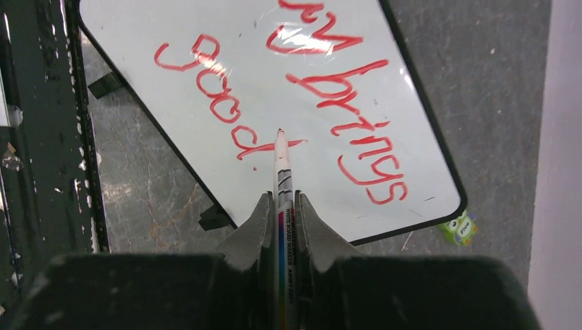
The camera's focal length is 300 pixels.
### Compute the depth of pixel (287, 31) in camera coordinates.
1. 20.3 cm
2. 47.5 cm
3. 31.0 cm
1

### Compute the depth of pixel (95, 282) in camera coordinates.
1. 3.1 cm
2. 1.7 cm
1

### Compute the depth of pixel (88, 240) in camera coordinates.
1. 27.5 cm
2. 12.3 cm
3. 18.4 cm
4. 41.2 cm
1

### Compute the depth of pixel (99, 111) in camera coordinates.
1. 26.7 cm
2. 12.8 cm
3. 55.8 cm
1

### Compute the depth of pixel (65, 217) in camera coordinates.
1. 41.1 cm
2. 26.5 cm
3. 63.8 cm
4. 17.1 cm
2

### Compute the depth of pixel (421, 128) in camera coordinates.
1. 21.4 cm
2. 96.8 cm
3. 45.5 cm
1

